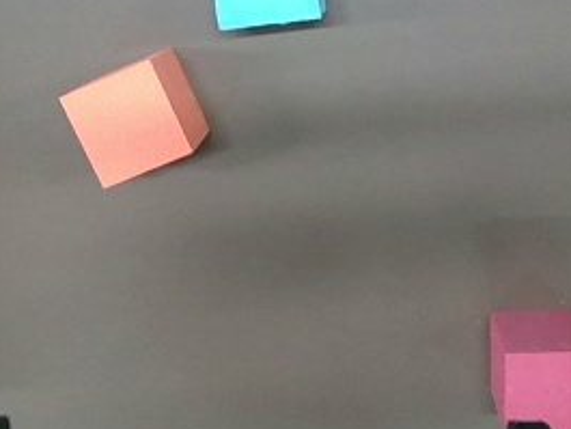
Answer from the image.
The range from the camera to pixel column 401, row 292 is 22.5 inches.
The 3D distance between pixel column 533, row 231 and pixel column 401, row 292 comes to 3.8 inches.
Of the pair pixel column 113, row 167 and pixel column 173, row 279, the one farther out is pixel column 173, row 279.
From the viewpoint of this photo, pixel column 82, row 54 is 21.0 inches away.
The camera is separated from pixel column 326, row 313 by 22.9 inches.
